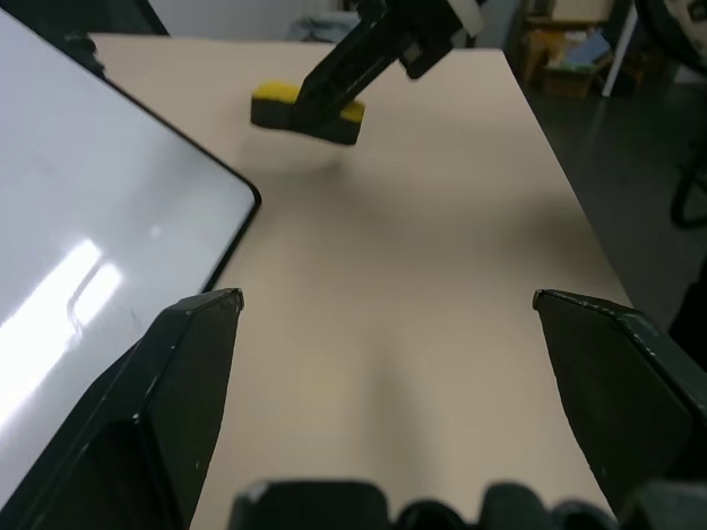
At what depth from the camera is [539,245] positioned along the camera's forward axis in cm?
24.9

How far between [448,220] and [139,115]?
177 millimetres

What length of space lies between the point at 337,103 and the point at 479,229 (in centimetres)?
10.9

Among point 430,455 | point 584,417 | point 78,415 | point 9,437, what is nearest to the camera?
point 78,415

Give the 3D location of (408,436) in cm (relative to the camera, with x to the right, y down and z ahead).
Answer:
(2.0, 6.1, 15.8)

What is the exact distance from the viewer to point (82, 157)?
0.19m

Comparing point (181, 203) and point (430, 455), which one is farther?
point (181, 203)

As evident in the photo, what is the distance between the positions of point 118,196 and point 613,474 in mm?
199

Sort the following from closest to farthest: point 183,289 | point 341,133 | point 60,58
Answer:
1. point 183,289
2. point 60,58
3. point 341,133

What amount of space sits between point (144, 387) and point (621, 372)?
7.4 centimetres

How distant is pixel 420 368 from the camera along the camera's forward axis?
181 mm

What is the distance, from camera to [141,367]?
0.211 feet

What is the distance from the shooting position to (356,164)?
1.020 feet

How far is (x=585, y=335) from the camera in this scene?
0.274 ft

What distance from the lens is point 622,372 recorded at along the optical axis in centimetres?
7.2

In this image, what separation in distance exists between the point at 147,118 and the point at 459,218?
7.10 inches

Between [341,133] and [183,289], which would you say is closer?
[183,289]

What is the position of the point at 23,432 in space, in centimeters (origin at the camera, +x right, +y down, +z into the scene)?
(-9.5, 4.8, 12.7)

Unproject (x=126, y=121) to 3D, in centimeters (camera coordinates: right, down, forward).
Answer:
(-11.3, -7.2, 22.0)

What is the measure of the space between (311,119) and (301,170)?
4.7cm

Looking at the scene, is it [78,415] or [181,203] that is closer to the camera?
[78,415]

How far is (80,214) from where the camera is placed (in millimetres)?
176

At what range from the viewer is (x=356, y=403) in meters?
0.17
